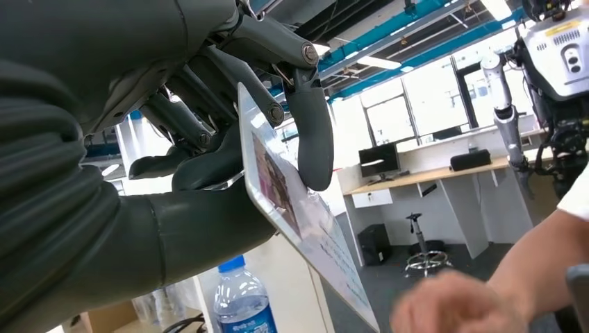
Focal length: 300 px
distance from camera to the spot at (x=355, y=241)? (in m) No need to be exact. 3.0m.
